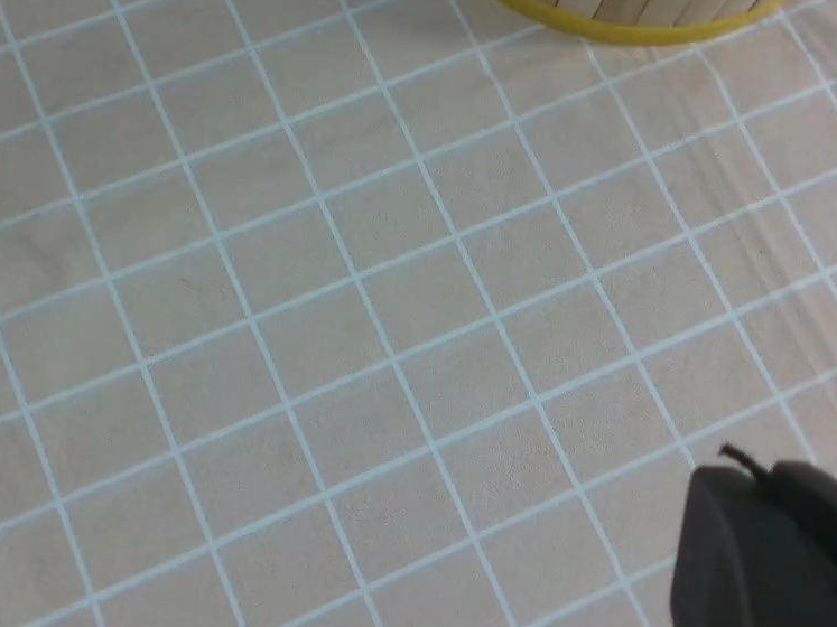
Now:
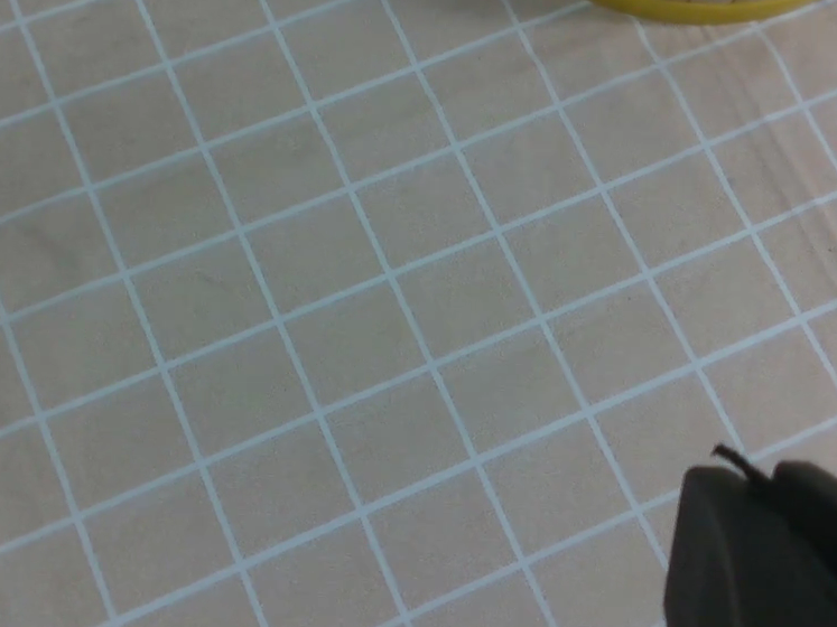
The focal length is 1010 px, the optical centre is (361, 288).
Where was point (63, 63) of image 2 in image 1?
[49, 83]
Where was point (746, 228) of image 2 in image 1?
[684, 232]
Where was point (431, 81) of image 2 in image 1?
[396, 98]
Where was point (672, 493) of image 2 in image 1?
[611, 473]
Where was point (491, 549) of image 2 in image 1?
[445, 526]
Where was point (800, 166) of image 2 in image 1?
[735, 175]
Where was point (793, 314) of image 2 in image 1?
[725, 309]
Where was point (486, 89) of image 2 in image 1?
[444, 105]
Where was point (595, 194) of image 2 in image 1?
[546, 201]
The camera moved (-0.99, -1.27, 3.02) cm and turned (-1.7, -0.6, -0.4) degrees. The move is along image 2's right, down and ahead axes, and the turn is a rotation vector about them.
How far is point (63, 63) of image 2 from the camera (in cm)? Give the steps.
Same point in image 1: (49, 83)
Lens distortion: small
With the camera's turn undone = (49, 83) rotated by (1.7, 0.6, 0.4) degrees = (60, 50)
Disparity in y = 50 − 63 = -13 px
Pixels from centre = 50 − 288 = -238 px
Depth = (focal length × move down − pixels from centre × move ahead) ÷ disparity = (1010 × (-1.27) − (-238) × 3.02) ÷ (-13) = (-1282.7 − (-718.76)) ÷ (-13) = -563.94 ÷ (-13) = 43.4 cm
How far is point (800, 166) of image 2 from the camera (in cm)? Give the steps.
Same point in image 1: (735, 175)
Lens distortion: small
With the camera's turn undone = (735, 175) rotated by (1.7, 0.6, 0.4) degrees = (749, 147)
Disparity in x = 749 − 800 = -51 px
Pixels from centre = 749 − 361 = 388 px
Depth = (focal length × move right − pixels from centre × move ahead) ÷ disparity = (1010 × (-0.99) − 388 × 3.02) ÷ (-51) = (-999.9 − 1171.76) ÷ (-51) = -2171.66 ÷ (-51) = 42.6 cm
